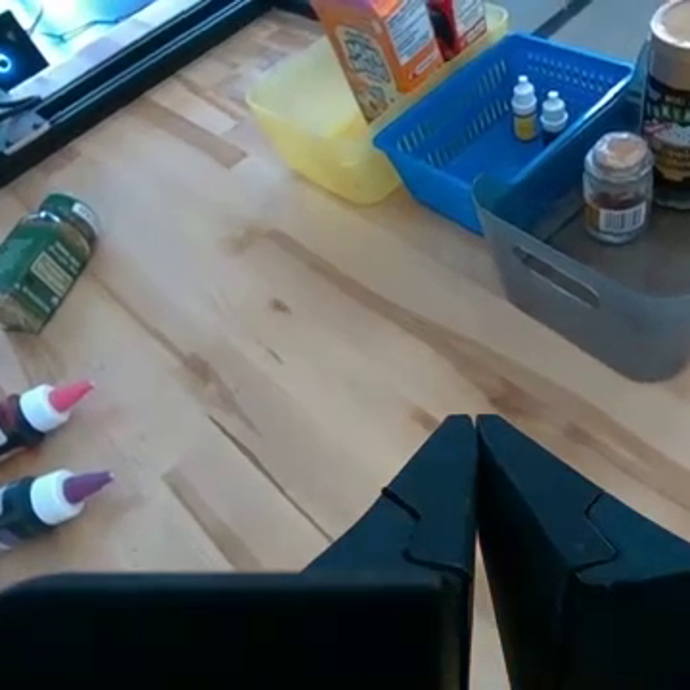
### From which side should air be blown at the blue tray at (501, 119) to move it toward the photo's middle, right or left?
right

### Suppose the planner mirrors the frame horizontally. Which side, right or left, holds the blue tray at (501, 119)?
left

